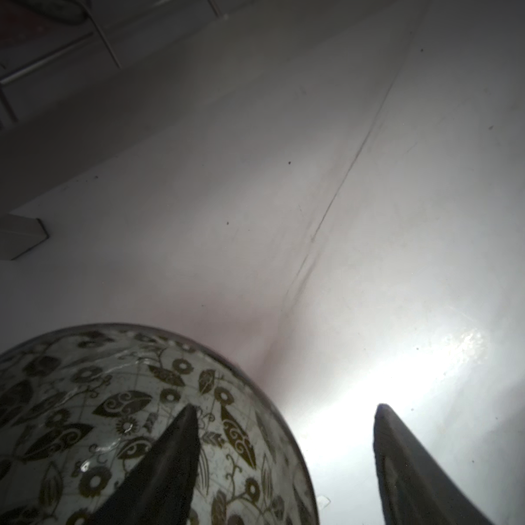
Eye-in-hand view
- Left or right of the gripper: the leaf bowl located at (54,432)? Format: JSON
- {"estimate": "left"}
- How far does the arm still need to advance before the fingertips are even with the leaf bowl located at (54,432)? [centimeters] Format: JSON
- {"estimate_cm": 1.2}
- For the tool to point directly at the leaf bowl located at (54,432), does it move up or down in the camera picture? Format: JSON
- {"estimate": "down"}
